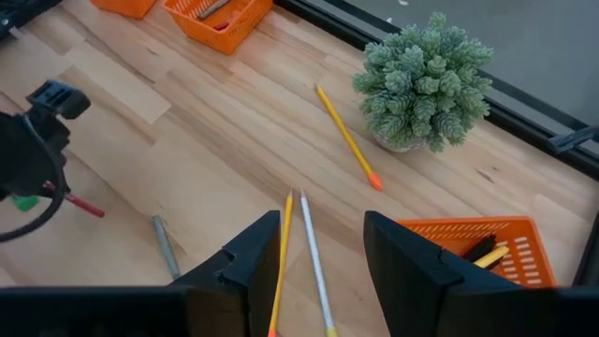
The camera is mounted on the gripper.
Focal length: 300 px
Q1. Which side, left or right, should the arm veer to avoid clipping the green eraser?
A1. right

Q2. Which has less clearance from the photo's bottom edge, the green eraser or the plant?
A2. the green eraser

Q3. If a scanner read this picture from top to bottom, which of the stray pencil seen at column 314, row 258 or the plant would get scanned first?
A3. the plant

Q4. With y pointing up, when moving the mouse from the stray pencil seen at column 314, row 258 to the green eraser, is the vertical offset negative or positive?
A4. positive

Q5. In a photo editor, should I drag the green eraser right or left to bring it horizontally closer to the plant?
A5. right

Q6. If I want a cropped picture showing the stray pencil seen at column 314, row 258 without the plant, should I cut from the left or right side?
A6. right

